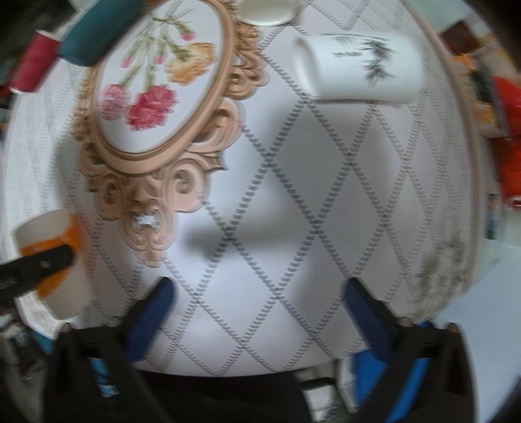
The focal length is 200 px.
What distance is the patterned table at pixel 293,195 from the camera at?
17.0 centimetres
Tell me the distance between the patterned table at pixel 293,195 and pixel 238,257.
7.3 centimetres
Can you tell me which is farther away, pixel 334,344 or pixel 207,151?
pixel 334,344
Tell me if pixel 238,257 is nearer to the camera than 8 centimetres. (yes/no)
no
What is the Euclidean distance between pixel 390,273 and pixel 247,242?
17.7 centimetres
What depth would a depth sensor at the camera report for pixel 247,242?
17.4 centimetres
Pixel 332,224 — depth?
17.8 centimetres
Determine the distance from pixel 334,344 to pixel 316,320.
6.0 centimetres
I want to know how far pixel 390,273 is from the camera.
19.7 centimetres
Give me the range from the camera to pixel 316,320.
19.4 centimetres
